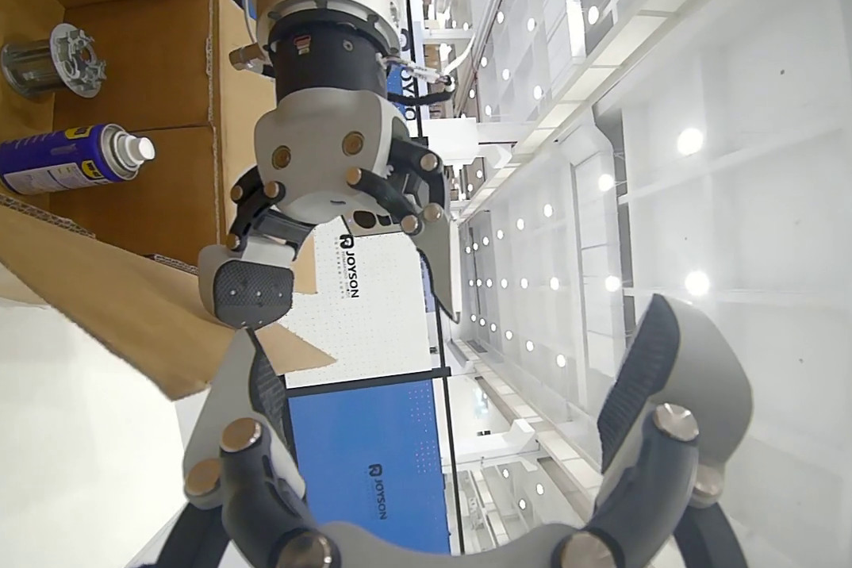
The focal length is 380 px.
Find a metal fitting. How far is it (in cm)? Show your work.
Position in the image: (53, 59)
Edges: (53, 29), (53, 92)
Size in the image = 92 - 29 = 63 px
Real size ~ 4.9 cm
Distance from the camera = focal length * real size / size in the image = 380 * 4.9 / 63 = 29.6 cm
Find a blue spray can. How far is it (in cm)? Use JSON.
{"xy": [66, 159], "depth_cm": 27.6}
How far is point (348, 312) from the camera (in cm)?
246.7
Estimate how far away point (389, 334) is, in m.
2.500
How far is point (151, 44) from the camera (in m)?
0.347
